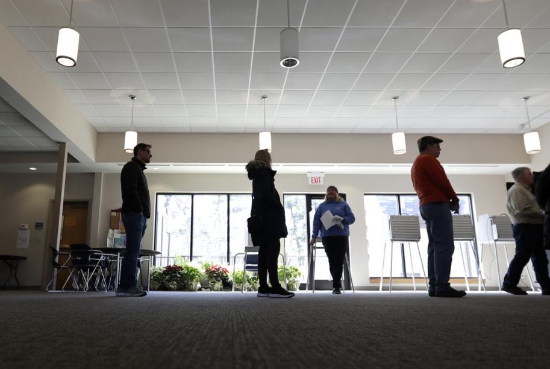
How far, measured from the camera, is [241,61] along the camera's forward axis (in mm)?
5498

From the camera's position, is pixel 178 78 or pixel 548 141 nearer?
pixel 178 78

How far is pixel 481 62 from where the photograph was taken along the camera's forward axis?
18.9 feet

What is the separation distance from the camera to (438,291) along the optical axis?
3.46 meters

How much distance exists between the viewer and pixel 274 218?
3.29 meters

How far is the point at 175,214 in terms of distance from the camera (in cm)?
891

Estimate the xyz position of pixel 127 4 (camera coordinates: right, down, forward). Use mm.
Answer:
(-1480, -1802, 4286)

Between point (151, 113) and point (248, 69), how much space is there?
222cm

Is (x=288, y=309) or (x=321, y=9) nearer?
(x=288, y=309)

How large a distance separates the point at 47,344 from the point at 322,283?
8.29 meters

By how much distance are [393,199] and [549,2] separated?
17.4 ft

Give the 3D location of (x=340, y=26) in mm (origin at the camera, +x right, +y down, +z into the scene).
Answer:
(715, -1733, 4801)

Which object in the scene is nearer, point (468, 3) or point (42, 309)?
point (42, 309)

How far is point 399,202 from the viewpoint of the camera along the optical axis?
9371mm

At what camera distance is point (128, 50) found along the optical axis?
519 cm

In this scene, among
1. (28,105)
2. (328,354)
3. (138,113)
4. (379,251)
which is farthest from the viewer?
(379,251)

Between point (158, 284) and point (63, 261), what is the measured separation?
2.13 m

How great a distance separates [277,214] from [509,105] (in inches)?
224

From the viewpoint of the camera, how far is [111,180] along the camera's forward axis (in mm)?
8674

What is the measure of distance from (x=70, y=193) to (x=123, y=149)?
1.79 meters

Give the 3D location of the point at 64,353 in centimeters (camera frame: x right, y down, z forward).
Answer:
(-39, 31, 81)

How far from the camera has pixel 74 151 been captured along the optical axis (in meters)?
7.25

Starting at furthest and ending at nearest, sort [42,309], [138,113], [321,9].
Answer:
[138,113]
[321,9]
[42,309]
